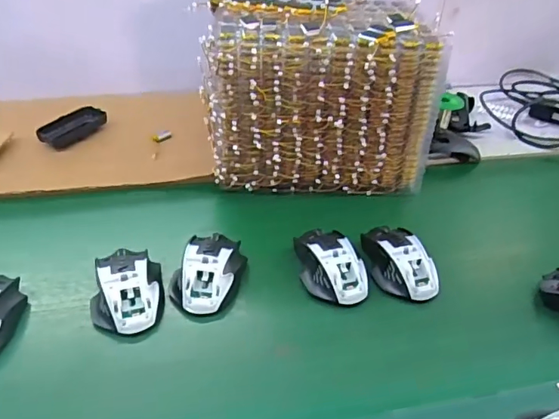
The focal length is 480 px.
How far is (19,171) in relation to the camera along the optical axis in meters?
0.727

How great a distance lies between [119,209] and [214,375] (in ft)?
0.910

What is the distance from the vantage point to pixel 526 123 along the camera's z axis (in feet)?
3.189

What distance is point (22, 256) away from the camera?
57.8 centimetres

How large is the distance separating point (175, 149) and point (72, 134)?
0.170m

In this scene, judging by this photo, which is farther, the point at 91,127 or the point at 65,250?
the point at 91,127

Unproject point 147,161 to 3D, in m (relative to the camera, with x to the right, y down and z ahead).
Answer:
(-0.210, -0.076, 0.771)

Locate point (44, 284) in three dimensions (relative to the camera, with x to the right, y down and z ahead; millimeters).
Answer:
(-269, 85, 551)

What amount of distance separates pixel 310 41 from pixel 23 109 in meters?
0.512

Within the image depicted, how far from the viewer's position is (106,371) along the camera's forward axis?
47.4 cm

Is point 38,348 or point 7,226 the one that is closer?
point 38,348

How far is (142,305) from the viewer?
50.7 centimetres

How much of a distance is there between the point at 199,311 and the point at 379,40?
15.43 inches

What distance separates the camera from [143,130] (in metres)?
0.812

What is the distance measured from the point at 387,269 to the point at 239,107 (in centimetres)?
28.5

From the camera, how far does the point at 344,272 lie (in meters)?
0.557

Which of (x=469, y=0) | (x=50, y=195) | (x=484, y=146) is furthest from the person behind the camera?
(x=469, y=0)

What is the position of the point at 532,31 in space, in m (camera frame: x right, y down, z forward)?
(0.548, -0.387, 1.053)

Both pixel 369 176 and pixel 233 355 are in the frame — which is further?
pixel 369 176

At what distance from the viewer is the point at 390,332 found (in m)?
0.522

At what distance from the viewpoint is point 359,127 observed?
2.175 ft

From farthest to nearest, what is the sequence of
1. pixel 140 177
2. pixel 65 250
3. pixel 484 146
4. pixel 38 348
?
pixel 484 146
pixel 140 177
pixel 65 250
pixel 38 348

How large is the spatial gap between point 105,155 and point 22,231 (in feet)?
0.688
